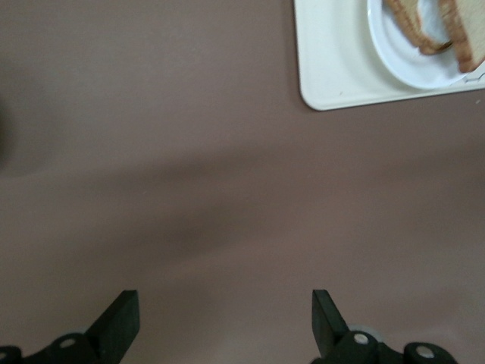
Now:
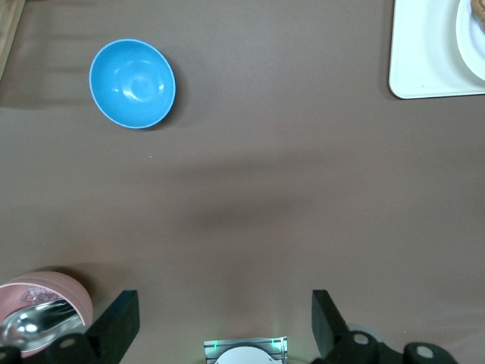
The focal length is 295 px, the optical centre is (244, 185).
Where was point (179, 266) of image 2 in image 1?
out of view
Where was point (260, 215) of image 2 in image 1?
[159, 282]
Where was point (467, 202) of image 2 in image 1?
[405, 223]
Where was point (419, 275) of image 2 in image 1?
[365, 313]
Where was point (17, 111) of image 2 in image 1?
out of view
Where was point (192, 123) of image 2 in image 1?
[31, 169]
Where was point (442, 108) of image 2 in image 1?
[366, 119]
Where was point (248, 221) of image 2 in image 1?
[143, 293]
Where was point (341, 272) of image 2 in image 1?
[277, 330]
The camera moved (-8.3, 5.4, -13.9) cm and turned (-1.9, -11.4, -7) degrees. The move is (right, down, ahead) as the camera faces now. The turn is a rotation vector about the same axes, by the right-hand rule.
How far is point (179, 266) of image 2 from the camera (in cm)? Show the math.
Match in image 1: out of view, so can't triangulate
Depth ≈ 61.3 cm
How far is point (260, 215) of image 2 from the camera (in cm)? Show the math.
Match in image 1: (159, 282)
Lens distortion: small
Corrected for the turn = (159, 282) rotated by (1.9, 11.4, 7) degrees = (210, 261)
Shift in x = 210 − 260 = -50 px
Pixels from centre = 210 − 244 = -34 px
Depth = (focal length × move right − pixels from centre × move ahead) / shift = (295 × (-8.3) − (-34) × (-13.9)) / (-50) = (-2448.5 − 472.6) / (-50) = -2921.1 / (-50) = 58.4 cm
